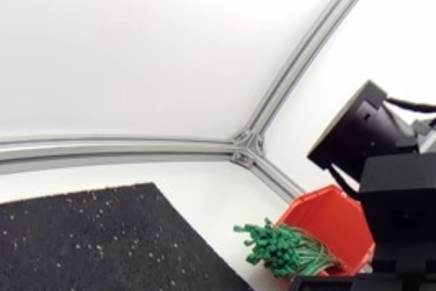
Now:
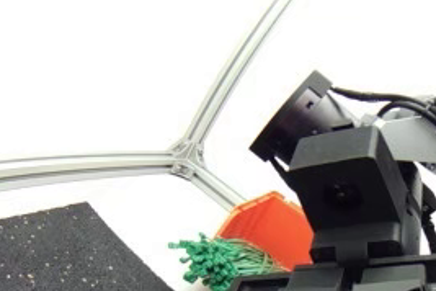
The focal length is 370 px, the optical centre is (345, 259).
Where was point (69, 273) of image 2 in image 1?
[136, 248]
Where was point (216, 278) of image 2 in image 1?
[277, 262]
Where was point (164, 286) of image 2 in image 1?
[225, 267]
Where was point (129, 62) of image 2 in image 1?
[197, 54]
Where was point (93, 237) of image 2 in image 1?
[159, 216]
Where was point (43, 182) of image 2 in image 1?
[109, 161]
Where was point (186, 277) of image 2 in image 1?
[249, 259]
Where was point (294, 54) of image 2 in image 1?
[355, 55]
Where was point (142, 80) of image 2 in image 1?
[209, 72]
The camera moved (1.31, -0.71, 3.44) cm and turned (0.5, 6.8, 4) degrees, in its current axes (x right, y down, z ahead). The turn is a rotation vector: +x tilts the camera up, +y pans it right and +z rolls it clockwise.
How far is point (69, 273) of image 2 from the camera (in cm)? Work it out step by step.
Match in image 1: (136, 248)
Lens distortion: too large to triangulate
Depth ~ 34.6 cm
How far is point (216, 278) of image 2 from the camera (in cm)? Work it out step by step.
Match in image 1: (277, 262)
Lens distortion: too large to triangulate
Depth ~ 42.2 cm
